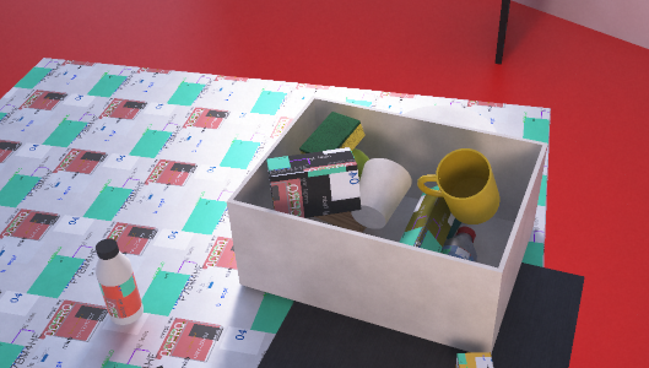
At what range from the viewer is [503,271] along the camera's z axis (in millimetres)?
985

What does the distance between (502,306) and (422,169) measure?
0.313 m

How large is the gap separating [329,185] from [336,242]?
0.321 feet

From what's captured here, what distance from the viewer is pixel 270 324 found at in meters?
1.149

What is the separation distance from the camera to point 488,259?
122.7 centimetres

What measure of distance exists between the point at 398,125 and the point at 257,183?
263 mm

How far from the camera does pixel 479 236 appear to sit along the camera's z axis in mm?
1271

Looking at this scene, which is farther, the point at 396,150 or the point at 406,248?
the point at 396,150

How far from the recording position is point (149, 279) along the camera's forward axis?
123.5 cm

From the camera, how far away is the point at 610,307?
235.5 centimetres

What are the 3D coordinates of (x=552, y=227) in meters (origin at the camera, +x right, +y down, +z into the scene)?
(0.792, 0.151, 2.649)

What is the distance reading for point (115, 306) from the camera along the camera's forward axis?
1136mm

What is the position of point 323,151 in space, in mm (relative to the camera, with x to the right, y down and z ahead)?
(-1, -49, 1171)

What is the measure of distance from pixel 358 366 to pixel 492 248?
31.9cm

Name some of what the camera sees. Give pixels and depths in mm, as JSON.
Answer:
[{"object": "bottle", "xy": [117, 283], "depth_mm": 1110}, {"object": "sponge", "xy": [334, 134], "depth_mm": 1232}]

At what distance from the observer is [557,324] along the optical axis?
3.676 ft
